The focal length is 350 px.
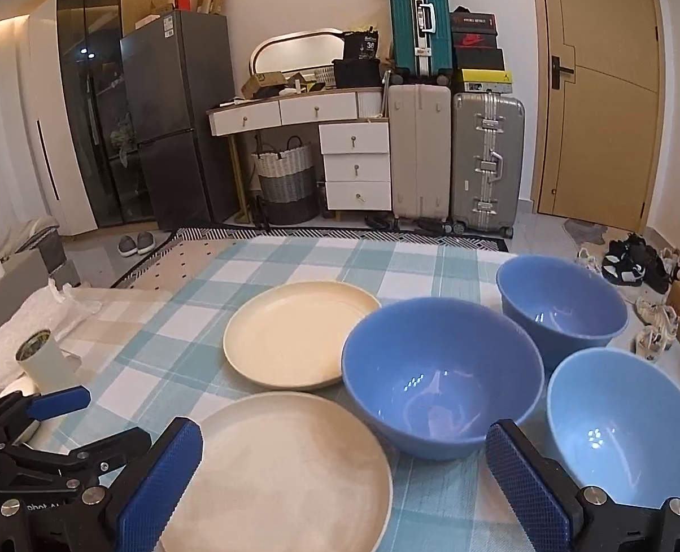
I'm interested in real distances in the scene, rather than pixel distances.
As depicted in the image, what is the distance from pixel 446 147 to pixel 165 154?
178.9 centimetres

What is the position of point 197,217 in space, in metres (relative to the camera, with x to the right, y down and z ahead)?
(-0.999, -0.436, 2.290)

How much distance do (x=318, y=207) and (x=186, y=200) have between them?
93.1 centimetres

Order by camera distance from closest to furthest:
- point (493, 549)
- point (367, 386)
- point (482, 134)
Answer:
point (493, 549) → point (367, 386) → point (482, 134)

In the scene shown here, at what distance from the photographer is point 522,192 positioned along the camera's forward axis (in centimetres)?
220.9

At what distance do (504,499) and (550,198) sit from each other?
2519 millimetres

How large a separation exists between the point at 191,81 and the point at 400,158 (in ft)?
4.61

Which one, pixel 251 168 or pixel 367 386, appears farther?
pixel 251 168

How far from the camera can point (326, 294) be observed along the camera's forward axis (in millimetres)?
527

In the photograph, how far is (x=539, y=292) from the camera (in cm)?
43.3

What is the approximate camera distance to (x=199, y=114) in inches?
76.60

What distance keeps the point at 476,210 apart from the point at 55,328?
1911 mm

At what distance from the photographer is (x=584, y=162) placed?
1.98m

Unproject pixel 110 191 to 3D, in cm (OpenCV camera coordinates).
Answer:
(-196.1, -80.5, 247.5)

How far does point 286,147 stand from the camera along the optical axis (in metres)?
2.13

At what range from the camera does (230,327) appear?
45.4 centimetres

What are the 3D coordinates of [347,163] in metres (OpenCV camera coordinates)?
(0.038, -0.633, 1.884)

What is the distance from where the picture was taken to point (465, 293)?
1.737 feet

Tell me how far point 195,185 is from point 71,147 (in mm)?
1439

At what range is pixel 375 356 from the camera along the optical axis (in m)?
0.34

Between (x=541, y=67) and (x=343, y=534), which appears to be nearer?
(x=343, y=534)

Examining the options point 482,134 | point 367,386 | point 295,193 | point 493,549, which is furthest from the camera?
point 295,193

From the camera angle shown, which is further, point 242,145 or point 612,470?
point 242,145
